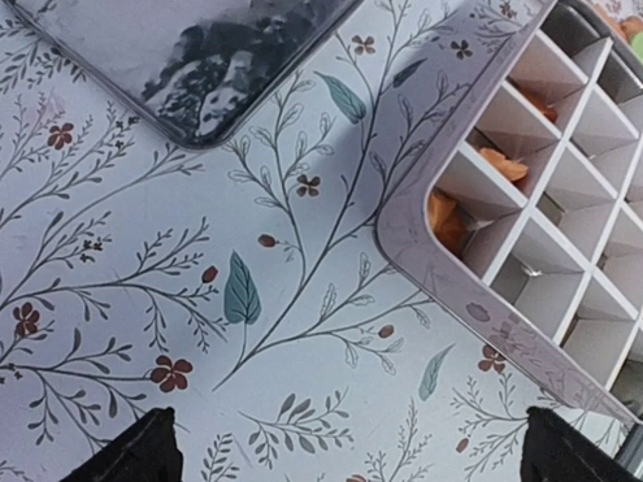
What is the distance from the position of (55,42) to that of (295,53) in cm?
13.2

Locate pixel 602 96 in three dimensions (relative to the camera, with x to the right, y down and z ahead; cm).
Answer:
(14.8, -7.5, 19.3)

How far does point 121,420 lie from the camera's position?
7.17 inches

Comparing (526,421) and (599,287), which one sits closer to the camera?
(599,287)

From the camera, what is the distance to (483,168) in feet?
0.570

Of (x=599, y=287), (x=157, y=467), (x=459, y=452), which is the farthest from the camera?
(x=459, y=452)

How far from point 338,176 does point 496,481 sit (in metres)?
0.191

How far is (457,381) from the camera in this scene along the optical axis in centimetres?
21.4

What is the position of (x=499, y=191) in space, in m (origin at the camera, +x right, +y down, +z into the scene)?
(0.076, -0.021, 0.177)

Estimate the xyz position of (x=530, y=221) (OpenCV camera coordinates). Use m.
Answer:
(0.091, -0.008, 0.179)

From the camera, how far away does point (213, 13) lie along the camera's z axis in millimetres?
208

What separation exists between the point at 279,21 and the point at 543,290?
19.5cm

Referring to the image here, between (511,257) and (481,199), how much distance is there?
47 millimetres

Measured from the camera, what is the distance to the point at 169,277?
0.194 meters

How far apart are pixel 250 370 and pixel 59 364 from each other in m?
0.092

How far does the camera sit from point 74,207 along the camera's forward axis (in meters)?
0.188

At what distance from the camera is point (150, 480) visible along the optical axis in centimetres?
8.2

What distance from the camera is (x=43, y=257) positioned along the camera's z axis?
183 millimetres

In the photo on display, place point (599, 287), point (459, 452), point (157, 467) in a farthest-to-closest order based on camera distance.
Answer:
point (459, 452) > point (599, 287) > point (157, 467)

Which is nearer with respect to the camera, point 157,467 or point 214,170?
point 157,467

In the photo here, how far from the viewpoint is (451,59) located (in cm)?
23.6

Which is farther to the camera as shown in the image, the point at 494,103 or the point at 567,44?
the point at 567,44

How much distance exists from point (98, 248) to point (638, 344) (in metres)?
0.279
